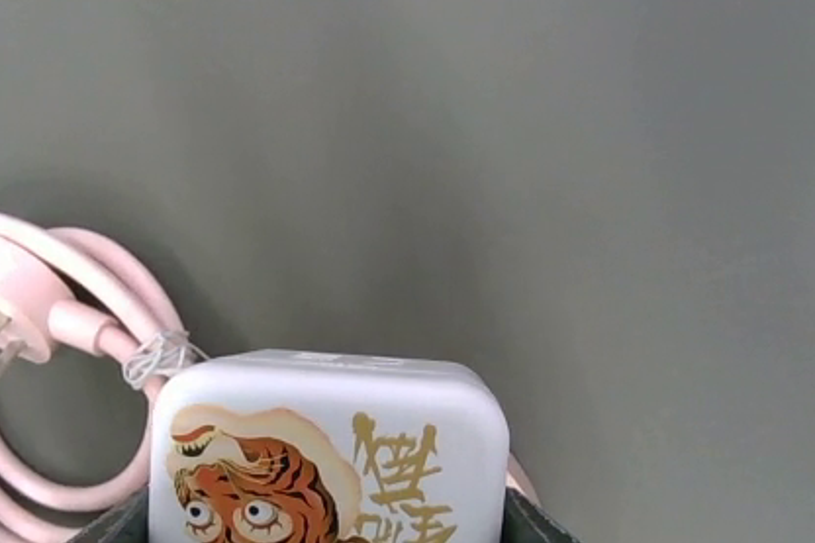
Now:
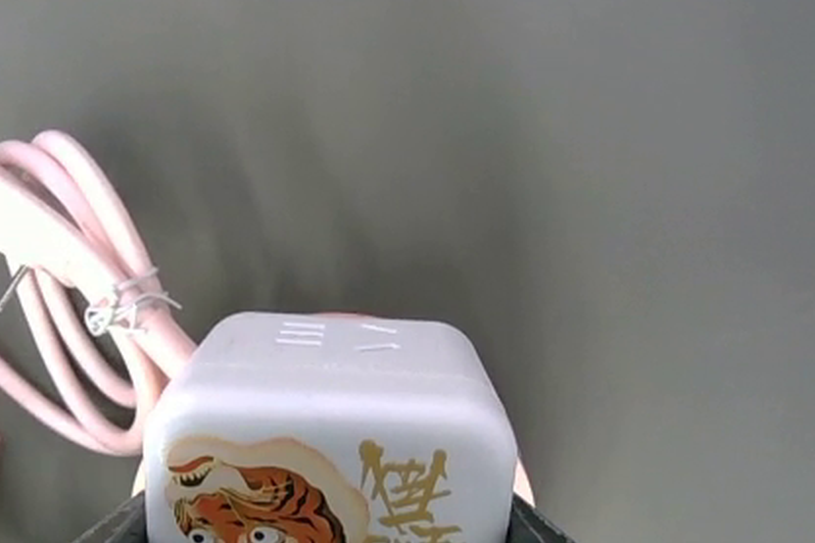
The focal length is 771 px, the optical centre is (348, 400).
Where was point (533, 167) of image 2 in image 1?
[439, 144]
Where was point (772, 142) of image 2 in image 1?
[677, 94]
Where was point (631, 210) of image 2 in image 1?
[543, 179]
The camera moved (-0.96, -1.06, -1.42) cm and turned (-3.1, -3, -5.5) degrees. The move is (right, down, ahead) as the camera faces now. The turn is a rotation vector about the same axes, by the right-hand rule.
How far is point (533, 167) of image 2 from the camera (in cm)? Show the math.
In image 1: (439, 144)
Lens distortion: small
Corrected for the turn = (439, 144) rotated by (3.1, 3, 5.5) degrees = (509, 107)
Shift in y = 107 − 167 = -60 px
Pixels from centre = 107 − 400 = -293 px
Depth = (focal length × move down − pixels from centre × move ahead) ÷ shift = (771 × (-1.06) − (-293) × (-1.42)) ÷ (-60) = (-817.26 − 416.06) ÷ (-60) = -1233.32 ÷ (-60) = 20.6 cm
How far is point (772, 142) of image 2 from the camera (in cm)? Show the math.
In image 1: (677, 94)
Lens distortion: small
Corrected for the turn = (677, 94) rotated by (3.1, 3, 5.5) degrees = (766, 73)
Shift in y = 73 − 142 = -69 px
Pixels from centre = 73 − 400 = -327 px
Depth = (focal length × move down − pixels from centre × move ahead) ÷ shift = (771 × (-1.06) − (-327) × (-1.42)) ÷ (-69) = (-817.26 − 464.34) ÷ (-69) = -1281.6 ÷ (-69) = 18.6 cm
